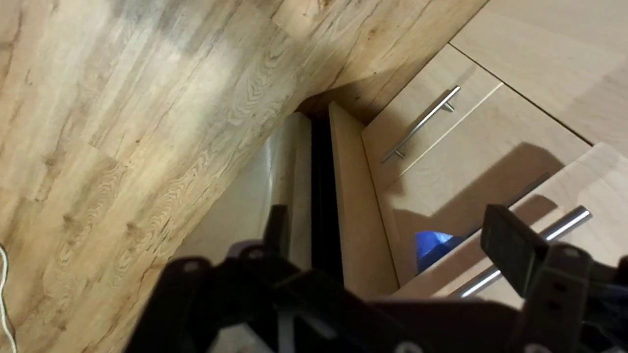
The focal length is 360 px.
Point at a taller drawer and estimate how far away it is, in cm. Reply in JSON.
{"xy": [450, 71], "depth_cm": 75.3}
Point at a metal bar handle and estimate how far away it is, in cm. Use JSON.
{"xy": [443, 104], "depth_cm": 65.5}
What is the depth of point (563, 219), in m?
0.279
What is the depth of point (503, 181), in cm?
47.2
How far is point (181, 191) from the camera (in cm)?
114.3
